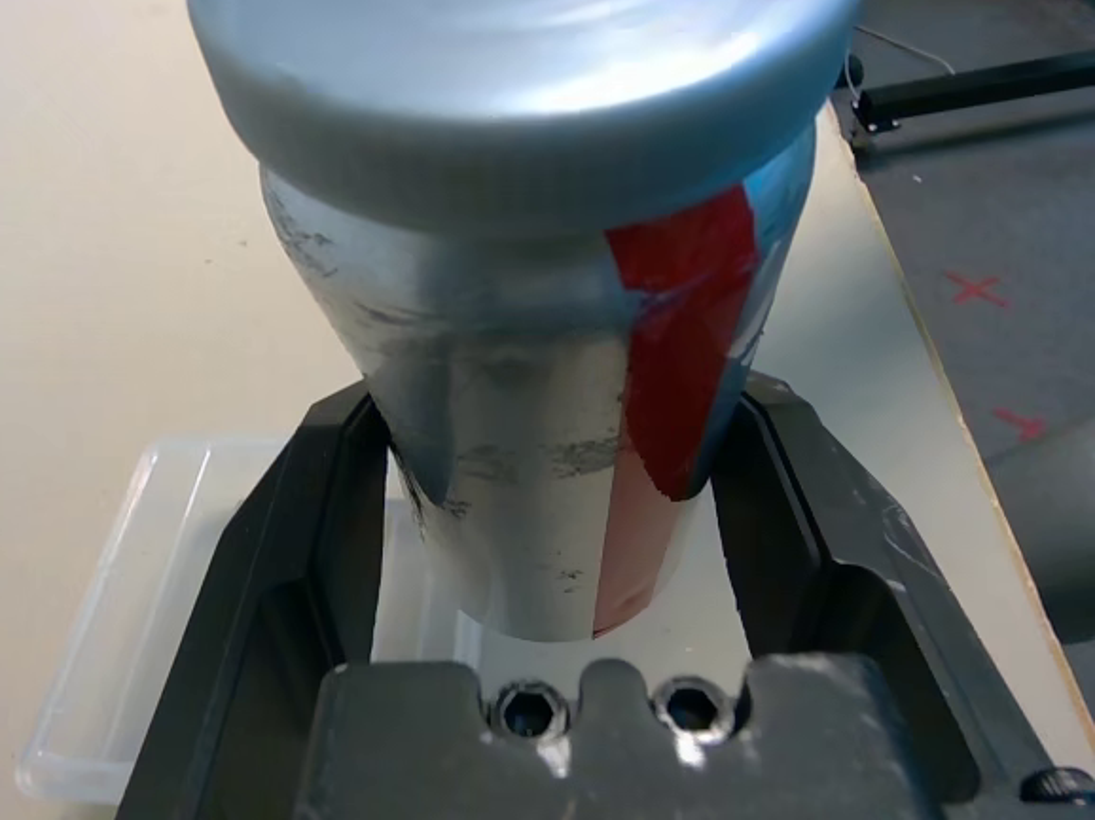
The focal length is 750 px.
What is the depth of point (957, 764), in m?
0.065
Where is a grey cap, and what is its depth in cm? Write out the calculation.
Position in the image: (436, 71)
Opposite edges: (211, 72), (838, 72)
Size in the image = 838 - 211 = 627 px
Physical size: about 5.2 cm
Depth = focal length * physical size / size in the image = 750 * 5.2 / 627 = 6.2 cm
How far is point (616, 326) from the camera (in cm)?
7.2
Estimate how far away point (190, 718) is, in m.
0.072
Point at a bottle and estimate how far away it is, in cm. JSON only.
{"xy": [523, 124], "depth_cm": 5.5}
